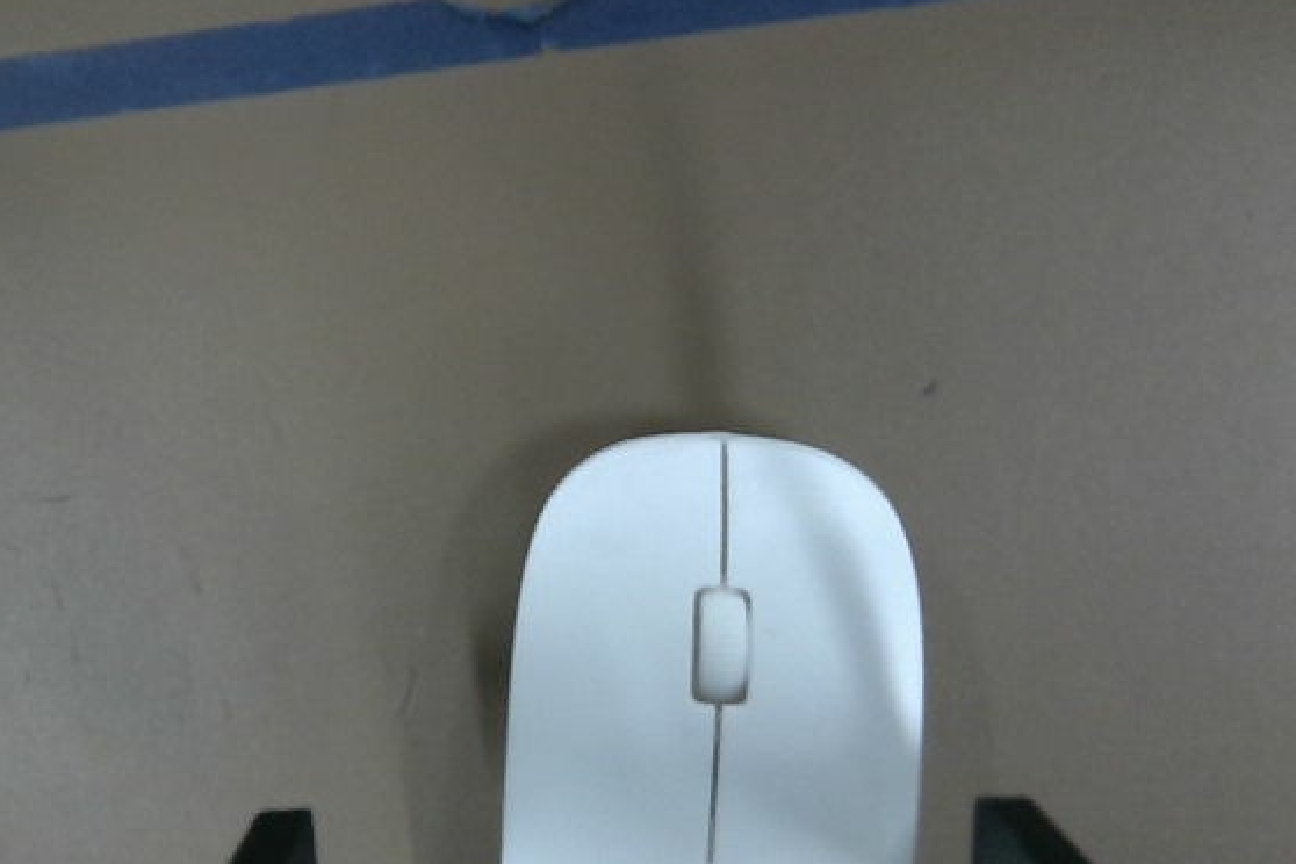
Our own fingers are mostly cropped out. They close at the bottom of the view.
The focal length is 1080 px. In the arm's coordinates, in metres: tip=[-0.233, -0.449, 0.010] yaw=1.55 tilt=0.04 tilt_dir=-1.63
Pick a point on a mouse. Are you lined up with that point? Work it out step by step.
Mouse: at (716, 744)
Going straight down, the gripper lands at: (637, 827)
Gap right in the picture ≈ 0.011 m
Gap up in the picture ≈ 0.016 m
Picture right, in the arm's axes = (cos(yaw), sin(yaw)) = (cos(1.55), sin(1.55)) = (0.021, 1.000)
Picture up, in the arm's axes = (-sin(yaw), cos(yaw)) = (-1.000, 0.021)
Move = gap right × picture right + gap up × picture up = 0.011 × (0.021, 1.000) + 0.016 × (-1.000, 0.021) = (-0.016, 0.011) m
Goal = tip + move = (-0.233, -0.449) + (-0.016, 0.011) = (-0.249, -0.438) m
Length of the move = √((-0.016)² + 0.011²) = 0.019 m
Lined up (within 0.02 m)? 0.019 < 0.02, so yes
